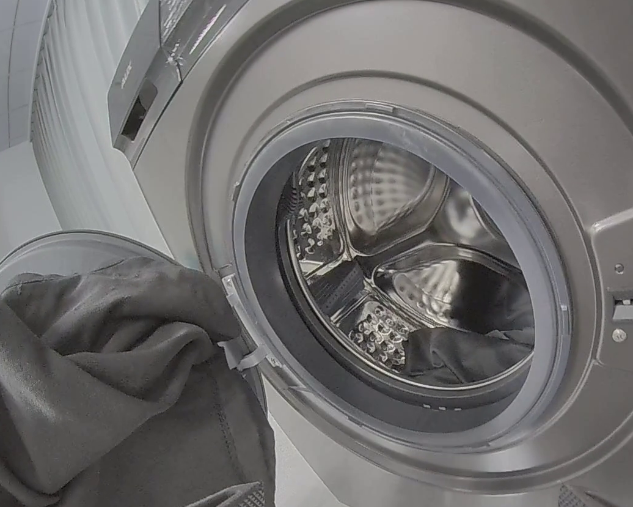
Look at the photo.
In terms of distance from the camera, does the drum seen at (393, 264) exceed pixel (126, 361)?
Yes

